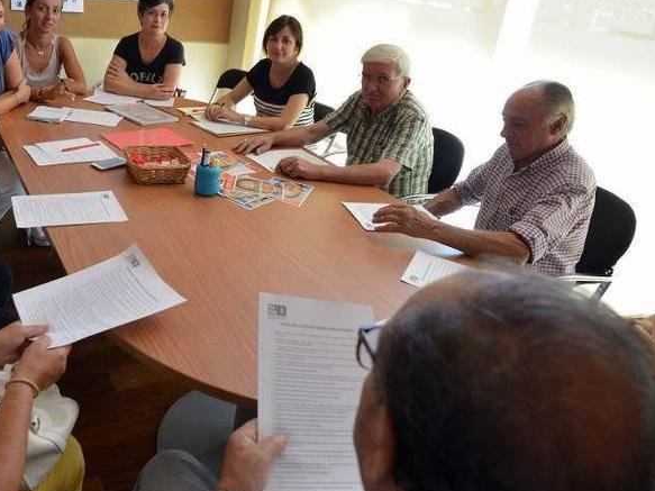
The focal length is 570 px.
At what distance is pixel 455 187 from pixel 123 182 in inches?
53.3

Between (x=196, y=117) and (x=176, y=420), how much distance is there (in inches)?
63.3

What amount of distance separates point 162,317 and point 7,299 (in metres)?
0.97

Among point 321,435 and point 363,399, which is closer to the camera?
point 363,399

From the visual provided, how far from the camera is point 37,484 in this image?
1.08 m

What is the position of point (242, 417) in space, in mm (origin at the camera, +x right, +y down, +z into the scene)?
(-259, 520, 1706)

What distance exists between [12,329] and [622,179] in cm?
255

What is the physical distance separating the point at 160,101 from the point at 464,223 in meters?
1.92

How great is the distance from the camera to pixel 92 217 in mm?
1673

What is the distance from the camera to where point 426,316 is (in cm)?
54

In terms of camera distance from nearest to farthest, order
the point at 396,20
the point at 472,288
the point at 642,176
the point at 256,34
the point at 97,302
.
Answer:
the point at 472,288 → the point at 97,302 → the point at 642,176 → the point at 396,20 → the point at 256,34

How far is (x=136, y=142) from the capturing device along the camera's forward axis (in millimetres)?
2413

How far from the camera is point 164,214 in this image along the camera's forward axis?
177cm

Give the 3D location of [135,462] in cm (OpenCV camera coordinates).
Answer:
(-64, 72, 186)

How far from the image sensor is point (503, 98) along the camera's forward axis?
3075 millimetres

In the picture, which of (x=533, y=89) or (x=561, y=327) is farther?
(x=533, y=89)

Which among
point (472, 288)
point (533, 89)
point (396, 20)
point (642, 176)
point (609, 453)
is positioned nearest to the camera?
point (609, 453)

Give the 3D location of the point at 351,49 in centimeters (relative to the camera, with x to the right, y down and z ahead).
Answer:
(16, -138, 407)

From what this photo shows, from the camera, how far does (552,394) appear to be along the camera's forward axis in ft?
1.48

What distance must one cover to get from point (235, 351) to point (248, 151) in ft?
4.83

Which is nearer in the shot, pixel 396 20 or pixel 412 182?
pixel 412 182

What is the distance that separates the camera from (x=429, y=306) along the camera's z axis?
55 cm

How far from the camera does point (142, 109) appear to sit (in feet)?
9.61
